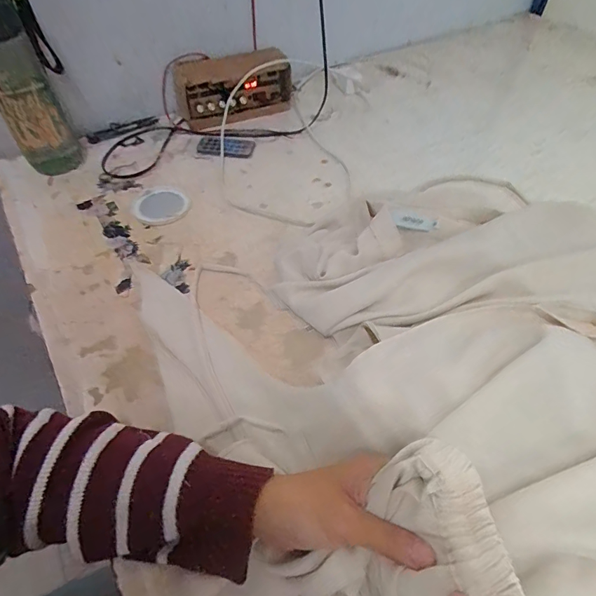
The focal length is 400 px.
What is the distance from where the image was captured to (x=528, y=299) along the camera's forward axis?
1.227ft

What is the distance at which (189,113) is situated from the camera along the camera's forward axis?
25.72 inches

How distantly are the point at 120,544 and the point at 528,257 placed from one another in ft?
1.396

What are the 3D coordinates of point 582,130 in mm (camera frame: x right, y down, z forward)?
(481, -283, 681)

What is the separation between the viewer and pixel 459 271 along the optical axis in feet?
1.305

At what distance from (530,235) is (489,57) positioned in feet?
2.085

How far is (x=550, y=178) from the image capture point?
0.586 m

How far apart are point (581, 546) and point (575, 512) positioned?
18 mm

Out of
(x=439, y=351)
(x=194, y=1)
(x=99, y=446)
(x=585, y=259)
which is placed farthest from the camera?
(x=194, y=1)

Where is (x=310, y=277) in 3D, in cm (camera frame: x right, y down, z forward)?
(1.3, -2.1, 41.4)

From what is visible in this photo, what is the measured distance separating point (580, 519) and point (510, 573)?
61 mm

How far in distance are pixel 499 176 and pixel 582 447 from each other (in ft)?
1.413

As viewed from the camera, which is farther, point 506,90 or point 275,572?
point 506,90

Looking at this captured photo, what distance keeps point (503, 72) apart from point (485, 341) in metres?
0.726

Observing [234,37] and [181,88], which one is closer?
[181,88]

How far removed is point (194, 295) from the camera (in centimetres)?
44.6

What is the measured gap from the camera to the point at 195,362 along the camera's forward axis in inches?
15.35

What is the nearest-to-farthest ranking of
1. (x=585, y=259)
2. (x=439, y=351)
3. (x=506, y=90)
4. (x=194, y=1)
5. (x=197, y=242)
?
(x=439, y=351)
(x=585, y=259)
(x=197, y=242)
(x=194, y=1)
(x=506, y=90)

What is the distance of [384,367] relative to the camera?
0.315 metres

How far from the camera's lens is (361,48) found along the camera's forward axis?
2.714 ft

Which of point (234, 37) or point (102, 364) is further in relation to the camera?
point (234, 37)

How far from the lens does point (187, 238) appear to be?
1.639 feet

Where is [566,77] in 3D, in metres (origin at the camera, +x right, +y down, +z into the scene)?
(0.521, -0.429, 0.783)
